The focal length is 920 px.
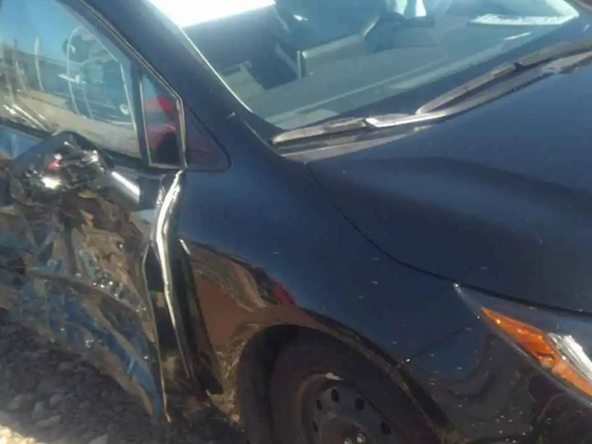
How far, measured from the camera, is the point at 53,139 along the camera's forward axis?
2.96 metres

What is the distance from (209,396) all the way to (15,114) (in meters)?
1.36

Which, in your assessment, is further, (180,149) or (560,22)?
(560,22)

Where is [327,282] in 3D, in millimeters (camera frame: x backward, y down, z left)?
(-2267, 149, -78)

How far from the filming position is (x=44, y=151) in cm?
293

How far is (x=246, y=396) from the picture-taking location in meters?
2.74

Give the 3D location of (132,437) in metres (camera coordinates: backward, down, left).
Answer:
(-3.57, 0.83, 0.62)

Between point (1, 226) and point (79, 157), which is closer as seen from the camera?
point (79, 157)

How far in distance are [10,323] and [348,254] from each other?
295cm

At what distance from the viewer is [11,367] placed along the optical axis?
433cm

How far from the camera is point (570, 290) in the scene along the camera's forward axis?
195 cm

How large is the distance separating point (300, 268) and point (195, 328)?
0.57 m

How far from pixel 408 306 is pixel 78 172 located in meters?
1.28

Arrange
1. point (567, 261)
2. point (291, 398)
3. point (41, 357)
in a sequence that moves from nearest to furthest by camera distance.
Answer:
point (567, 261) < point (291, 398) < point (41, 357)

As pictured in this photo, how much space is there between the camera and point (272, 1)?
3134 mm

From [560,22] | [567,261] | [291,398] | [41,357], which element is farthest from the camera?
[41,357]

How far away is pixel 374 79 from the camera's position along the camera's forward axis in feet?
9.53

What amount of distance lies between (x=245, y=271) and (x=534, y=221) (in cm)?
80

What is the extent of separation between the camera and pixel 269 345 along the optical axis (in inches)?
102

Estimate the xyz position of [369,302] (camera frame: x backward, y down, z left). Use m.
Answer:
(-2.17, 0.19, -0.17)

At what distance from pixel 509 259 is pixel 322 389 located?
725 mm

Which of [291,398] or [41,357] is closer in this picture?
[291,398]

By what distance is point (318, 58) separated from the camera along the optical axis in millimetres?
3018
